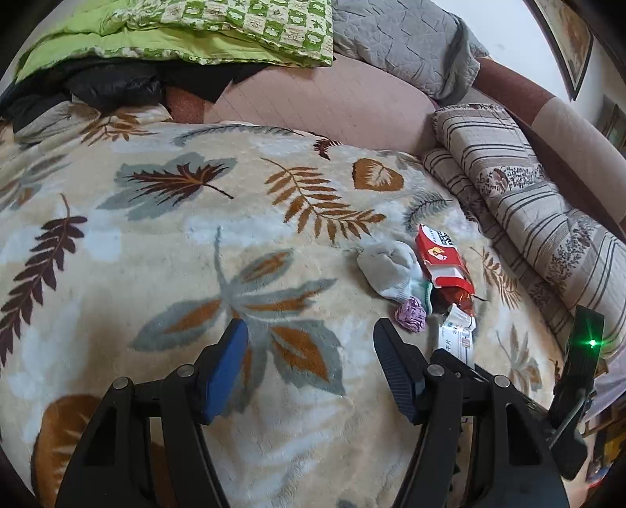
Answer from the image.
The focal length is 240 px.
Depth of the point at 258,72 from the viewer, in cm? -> Around 34.9 cm.
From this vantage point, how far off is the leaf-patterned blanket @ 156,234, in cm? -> Around 17.8 cm.
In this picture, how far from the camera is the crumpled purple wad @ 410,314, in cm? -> Around 20.5 cm.
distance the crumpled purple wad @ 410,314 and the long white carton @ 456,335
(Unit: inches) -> Around 2.6 in.
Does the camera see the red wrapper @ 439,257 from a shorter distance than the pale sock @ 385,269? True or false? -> False.
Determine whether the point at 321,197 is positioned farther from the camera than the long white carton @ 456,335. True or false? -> True.
